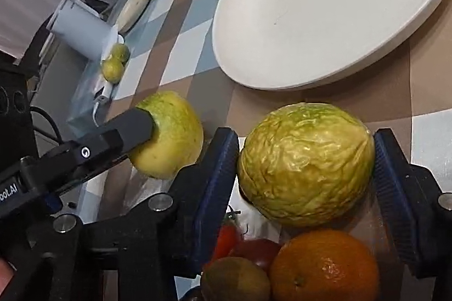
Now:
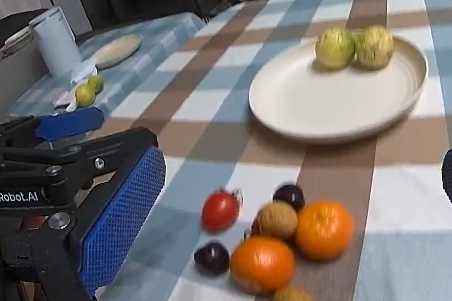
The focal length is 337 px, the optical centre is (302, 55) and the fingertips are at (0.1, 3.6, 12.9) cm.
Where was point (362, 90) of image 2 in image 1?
out of view
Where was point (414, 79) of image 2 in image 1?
out of view
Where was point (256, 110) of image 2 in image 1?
[227, 49]
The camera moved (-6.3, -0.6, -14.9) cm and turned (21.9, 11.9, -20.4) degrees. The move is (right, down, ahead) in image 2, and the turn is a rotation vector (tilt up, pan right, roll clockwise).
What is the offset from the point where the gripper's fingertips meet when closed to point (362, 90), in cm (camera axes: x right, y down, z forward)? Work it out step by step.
Same point in image 1: out of view, so can't triangulate
Estimated depth ≈ 38.3 cm
Right of the camera = (x − centre x) × depth / focal length = (362 − 302) × 38.3 / 337 = 6.8 cm
Down from the camera = (y − centre y) × depth / focal length = (90 − 55) × 38.3 / 337 = 4.0 cm
From the fingertips = (right, down, depth) − fingertips = (6.8, 4.0, 38.3) − (0.1, 3.6, 12.9) = (6.7, 0.4, 25.4) cm
Is that point where the fingertips would close? no
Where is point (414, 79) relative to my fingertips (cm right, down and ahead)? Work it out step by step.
Same point in image 1: out of view, so can't triangulate
Estimated depth ≈ 36.3 cm
Right of the camera ≈ 12.5 cm
Down from the camera ≈ 2.8 cm
From the fingertips = (right, down, depth) − fingertips = (12.5, 2.8, 36.3) − (0.1, 3.6, 12.9) = (12.4, -0.8, 23.4) cm
Is that point where the fingertips would close? no
